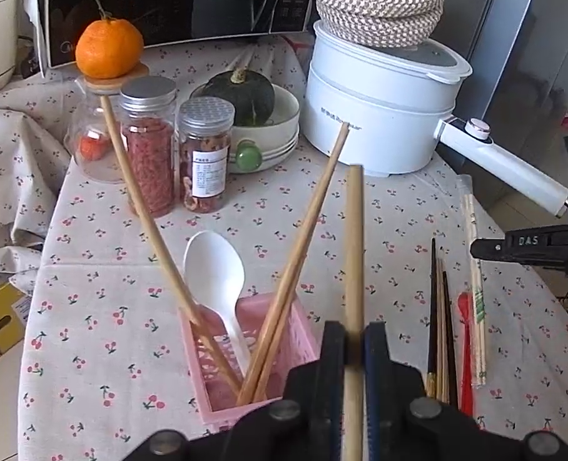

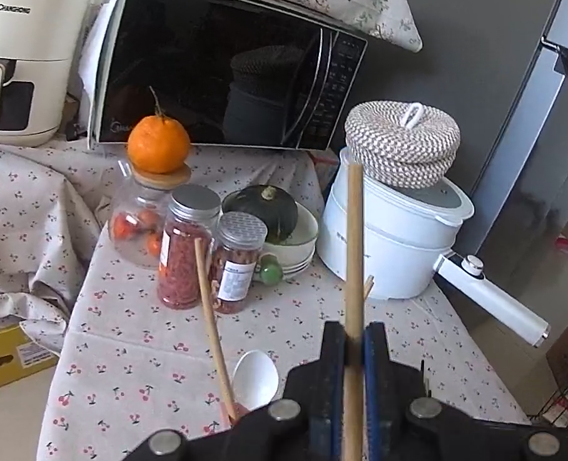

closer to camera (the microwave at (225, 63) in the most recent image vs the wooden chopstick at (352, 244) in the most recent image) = wooden chopstick
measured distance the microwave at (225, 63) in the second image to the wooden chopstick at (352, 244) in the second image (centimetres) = 49.7
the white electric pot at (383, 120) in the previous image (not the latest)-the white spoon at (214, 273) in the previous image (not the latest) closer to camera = white spoon
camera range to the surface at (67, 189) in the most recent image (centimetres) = 52.5
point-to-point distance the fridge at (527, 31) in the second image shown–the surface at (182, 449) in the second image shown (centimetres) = 79.1
